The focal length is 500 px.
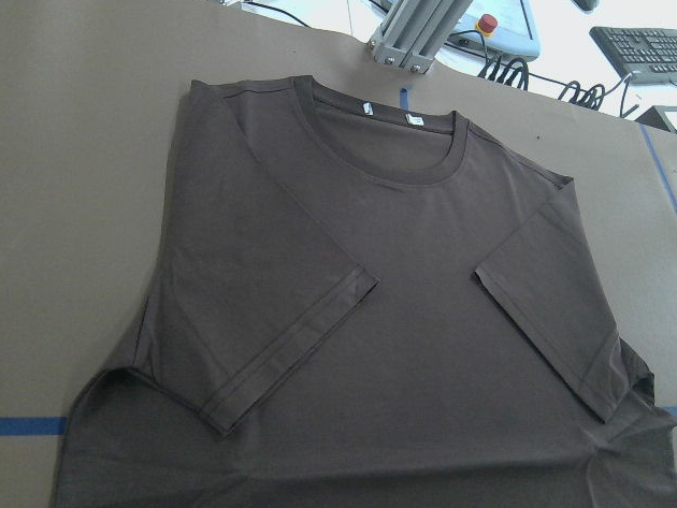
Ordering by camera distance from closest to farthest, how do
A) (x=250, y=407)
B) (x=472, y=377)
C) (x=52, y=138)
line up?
(x=250, y=407) < (x=52, y=138) < (x=472, y=377)

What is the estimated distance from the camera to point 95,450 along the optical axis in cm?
28.9

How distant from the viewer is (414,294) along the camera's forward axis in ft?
1.397

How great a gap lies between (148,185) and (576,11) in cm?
98.2

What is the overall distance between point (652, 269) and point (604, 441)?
240 millimetres

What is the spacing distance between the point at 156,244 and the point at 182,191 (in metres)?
0.049

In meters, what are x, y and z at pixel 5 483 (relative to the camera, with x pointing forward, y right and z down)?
(0.268, -0.180, 0.124)

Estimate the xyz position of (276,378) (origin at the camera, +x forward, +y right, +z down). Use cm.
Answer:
(34.8, -4.3, 8.7)

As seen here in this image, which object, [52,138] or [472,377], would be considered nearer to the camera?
[52,138]

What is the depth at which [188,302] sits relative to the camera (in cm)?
35.0

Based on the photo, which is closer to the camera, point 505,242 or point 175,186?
point 175,186

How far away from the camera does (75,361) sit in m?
0.307

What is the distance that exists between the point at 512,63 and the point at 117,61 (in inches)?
20.75

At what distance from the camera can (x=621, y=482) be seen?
0.415 metres

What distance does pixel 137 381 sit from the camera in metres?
0.314

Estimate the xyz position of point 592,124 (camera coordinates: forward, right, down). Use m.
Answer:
(0.659, 0.336, -0.172)

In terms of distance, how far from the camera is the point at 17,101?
37.0 centimetres

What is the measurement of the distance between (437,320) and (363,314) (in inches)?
2.70

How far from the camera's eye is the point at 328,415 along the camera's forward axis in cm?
35.0

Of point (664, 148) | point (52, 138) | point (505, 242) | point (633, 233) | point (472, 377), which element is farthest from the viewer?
point (664, 148)

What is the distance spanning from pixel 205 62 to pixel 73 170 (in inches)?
6.45

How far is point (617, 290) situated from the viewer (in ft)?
1.734

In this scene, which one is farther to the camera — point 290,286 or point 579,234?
point 579,234
